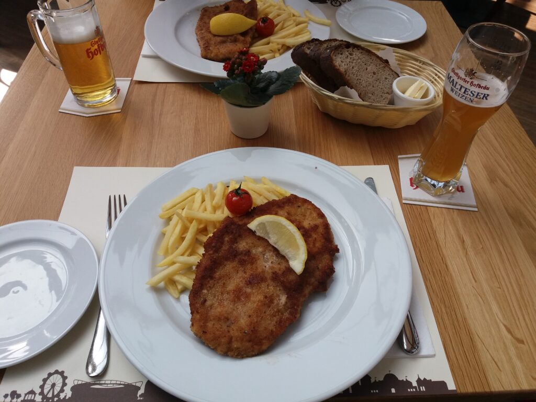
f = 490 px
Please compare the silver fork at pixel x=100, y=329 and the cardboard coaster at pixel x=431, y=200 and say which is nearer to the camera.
silver fork

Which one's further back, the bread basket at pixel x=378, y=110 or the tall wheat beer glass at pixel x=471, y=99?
bread basket

